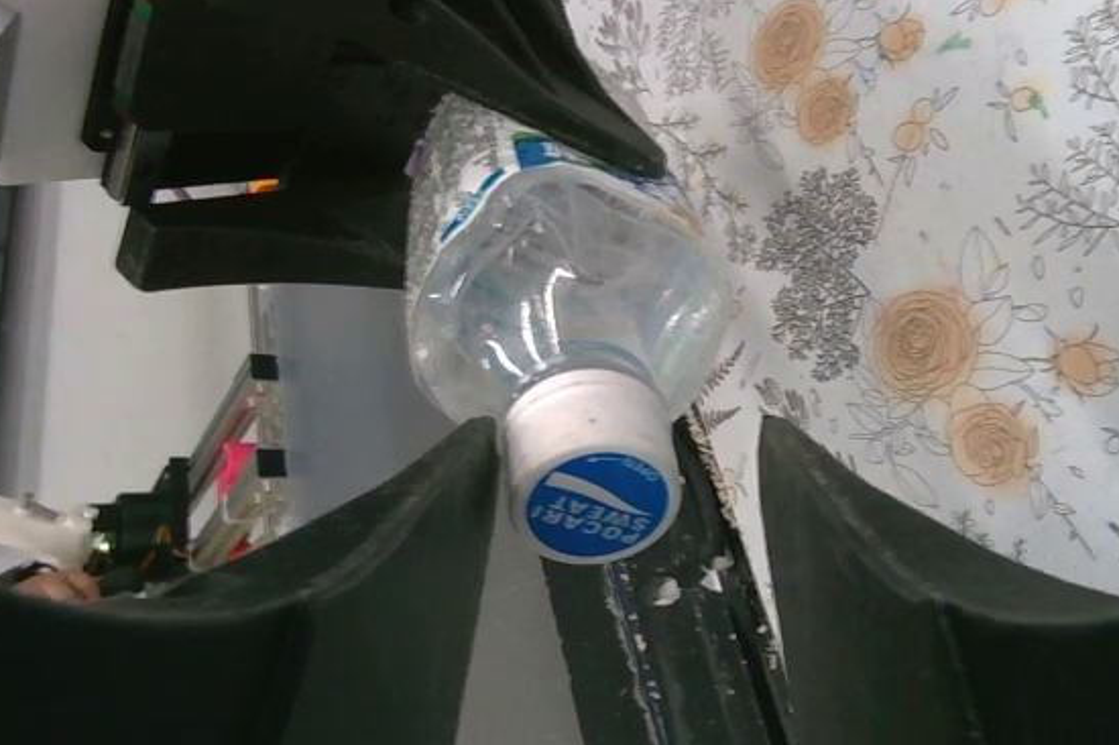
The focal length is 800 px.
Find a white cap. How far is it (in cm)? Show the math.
Location: (593, 479)
Edge pixels: (581, 372), (603, 562)
Size in the image = sqrt((603 - 581)^2 + (562 - 372)^2) = 191 px
True size: about 3.3 cm
Depth = focal length * true size / size in the image = 800 * 3.3 / 191 = 13.8 cm
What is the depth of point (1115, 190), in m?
0.239
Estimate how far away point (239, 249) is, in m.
0.205
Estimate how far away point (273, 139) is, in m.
0.220
